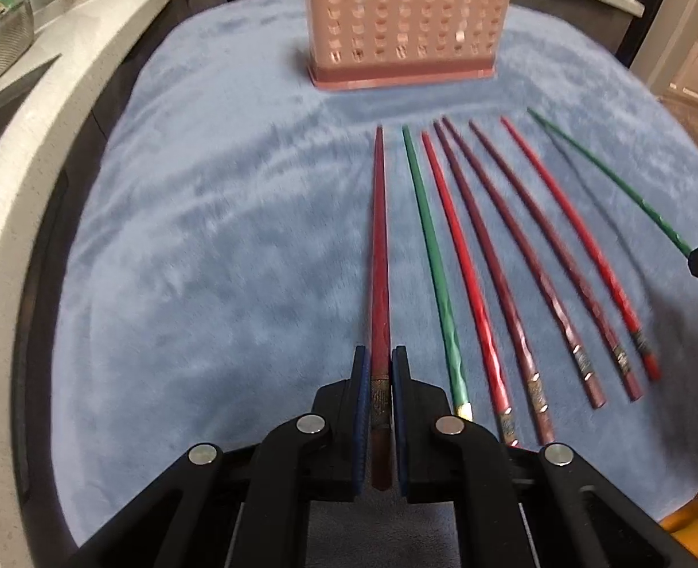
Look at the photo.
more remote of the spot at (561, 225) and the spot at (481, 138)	the spot at (481, 138)
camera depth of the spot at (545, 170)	23.2 centimetres
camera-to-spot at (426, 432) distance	7.4 centimetres
